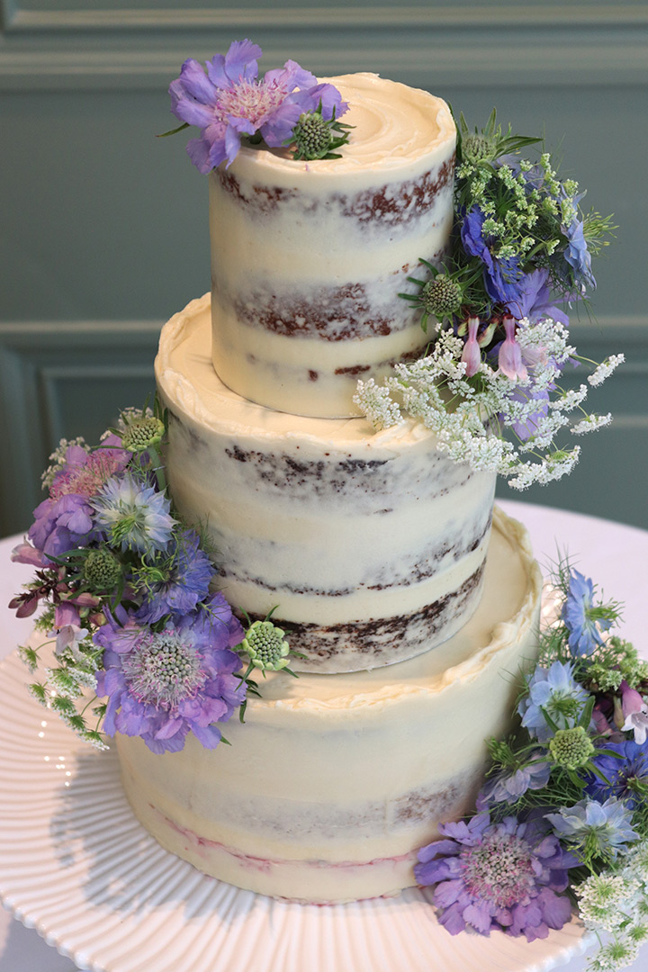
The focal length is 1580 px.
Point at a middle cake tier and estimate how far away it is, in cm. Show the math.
Location: (321, 517)
Endpoints: (156, 371), (462, 624)
Apparent span = sqrt((462 - 156)^2 + (624 - 371)^2) = 397 px
True span: about 18.6 cm
Depth = focal length * true span / apparent span = 1580 * 18.6 / 397 = 74.0 cm
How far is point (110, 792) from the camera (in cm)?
87.8
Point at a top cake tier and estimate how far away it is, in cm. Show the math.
Location: (328, 252)
Endpoints: (256, 400), (413, 88)
Apparent span = sqrt((413 - 256)^2 + (400 - 88)^2) = 349 px
True span: about 15.5 cm
Depth = focal length * true span / apparent span = 1580 * 15.5 / 349 = 70.2 cm
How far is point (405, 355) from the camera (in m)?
0.72
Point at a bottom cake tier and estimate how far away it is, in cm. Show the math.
Location: (346, 757)
Endpoints: (186, 859), (536, 634)
Apparent span = sqrt((536 - 186)^2 + (859 - 634)^2) = 416 px
True span: about 20.7 cm
Depth = focal length * true span / apparent span = 1580 * 20.7 / 416 = 78.6 cm
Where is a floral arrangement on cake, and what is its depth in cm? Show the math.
Location: (503, 316)
Endpoints: (486, 468), (521, 138)
Apparent span = sqrt((521 - 486)^2 + (468 - 138)^2) = 332 px
True span: about 15.0 cm
Depth = focal length * true span / apparent span = 1580 * 15.0 / 332 = 71.4 cm
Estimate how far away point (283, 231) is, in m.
0.69
